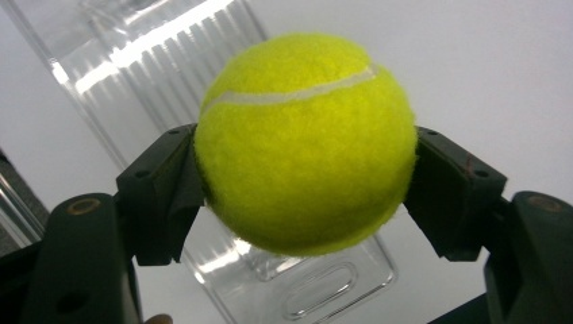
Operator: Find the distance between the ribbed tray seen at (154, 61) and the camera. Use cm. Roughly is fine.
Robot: about 21cm
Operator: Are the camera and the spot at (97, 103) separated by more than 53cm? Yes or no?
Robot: no
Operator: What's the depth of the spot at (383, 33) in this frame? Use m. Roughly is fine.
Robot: about 0.22m
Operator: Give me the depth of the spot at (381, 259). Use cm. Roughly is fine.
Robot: about 25cm
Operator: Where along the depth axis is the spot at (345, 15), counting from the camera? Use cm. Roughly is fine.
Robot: about 21cm
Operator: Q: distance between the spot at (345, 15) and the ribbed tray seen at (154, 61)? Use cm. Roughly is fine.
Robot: about 14cm
